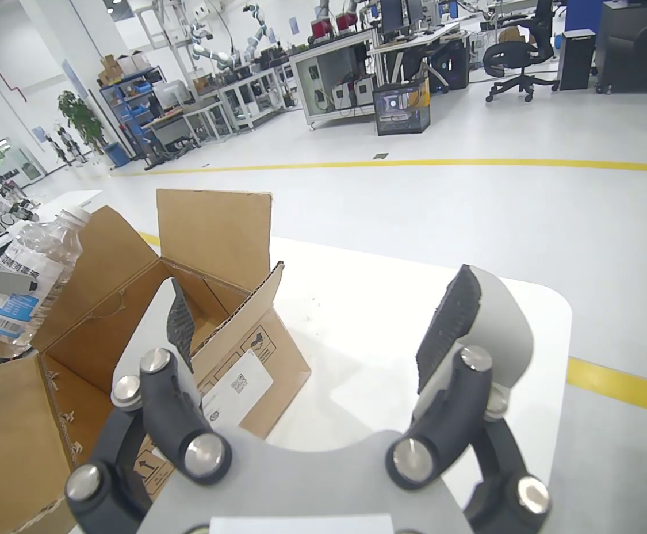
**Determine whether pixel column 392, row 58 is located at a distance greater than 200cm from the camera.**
Yes.

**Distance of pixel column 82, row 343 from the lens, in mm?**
Roughly 424mm.

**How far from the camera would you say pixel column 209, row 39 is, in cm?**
Roughly 465.3cm.

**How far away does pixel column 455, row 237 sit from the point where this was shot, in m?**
Roughly 1.453m.

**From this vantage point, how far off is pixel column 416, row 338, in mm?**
Roughly 413mm.

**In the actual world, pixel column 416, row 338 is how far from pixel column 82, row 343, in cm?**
Roughly 53.2cm.

